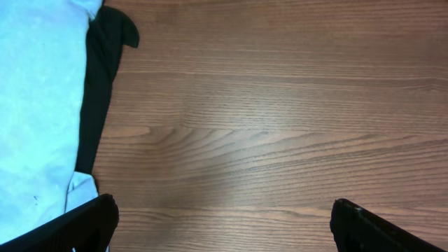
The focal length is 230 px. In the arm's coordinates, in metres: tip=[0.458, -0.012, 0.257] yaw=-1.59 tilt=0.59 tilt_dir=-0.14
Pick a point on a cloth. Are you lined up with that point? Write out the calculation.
Cloth: pixel (44, 24)
Where the gripper would land: (209, 169)
Error right in the picture ≈ -0.249 m
Error up in the picture ≈ 0.209 m
Picture right, in the arm's axes = (cos(yaw), sin(yaw)) = (cos(-1.59), sin(-1.59)) = (-0.019, -1.000)
Picture up, in the arm's axes = (-sin(yaw), cos(yaw)) = (1.000, -0.019)
Move = error right × picture right + error up × picture up = -0.249 × (-0.019, -1.000) + 0.209 × (1.000, -0.019) = (0.214, 0.245) m
Goal = tip + move = (0.458, -0.012) + (0.214, 0.245) = (0.672, 0.233) m
Distance to move = √(0.214² + 0.245²) = 0.325 m
Lined up (within 0.02 m)? 0.325 ≥ 0.02, so no
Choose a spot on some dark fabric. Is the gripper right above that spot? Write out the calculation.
Dark fabric: pixel (113, 32)
Where the gripper would land: (209, 169)
Error right in the picture ≈ -0.154 m
Error up in the picture ≈ 0.206 m
Picture right, in the arm's axes = (cos(yaw), sin(yaw)) = (cos(-1.59), sin(-1.59)) = (-0.019, -1.000)
Picture up, in the arm's axes = (-sin(yaw), cos(yaw)) = (1.000, -0.019)
Move = error right × picture right + error up × picture up = -0.154 × (-0.019, -1.000) + 0.206 × (1.000, -0.019) = (0.209, 0.150) m
Goal = tip + move = (0.458, -0.012) + (0.209, 0.150) = (0.667, 0.138) m
Distance to move = √(0.209² + 0.150²) = 0.257 m
Lined up (within 0.02 m)? 0.257 ≥ 0.02, so no
